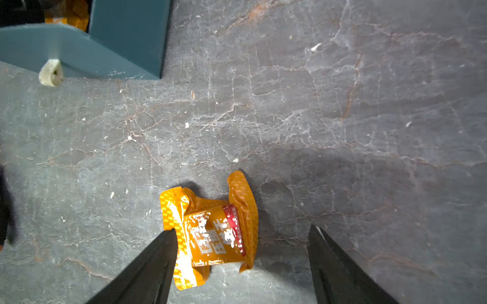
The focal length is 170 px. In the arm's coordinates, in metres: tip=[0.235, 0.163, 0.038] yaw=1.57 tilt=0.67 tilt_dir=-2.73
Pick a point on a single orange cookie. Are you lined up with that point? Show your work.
Single orange cookie: pixel (213, 229)
Going straight down, the gripper lands at: (246, 236)
Gap right in the image ≈ -0.022 m
Gap up in the image ≈ 0.003 m
Image right, in the arm's axes = (cos(yaw), sin(yaw)) = (cos(1.57), sin(1.57)) = (0.001, 1.000)
Image up, in the arm's axes = (-sin(yaw), cos(yaw)) = (-1.000, 0.001)
Move = gap right · image right + gap up · image up = -0.022 · (0.001, 1.000) + 0.003 · (-1.000, 0.001) = (-0.003, -0.022) m
Target = tip + move = (0.235, 0.163) + (-0.003, -0.022) = (0.232, 0.141) m
Length of the move = √((-0.003)² + (-0.022)²) = 0.022 m
Lined up (within 0.02 m)? 0.022 ≥ 0.02, so no
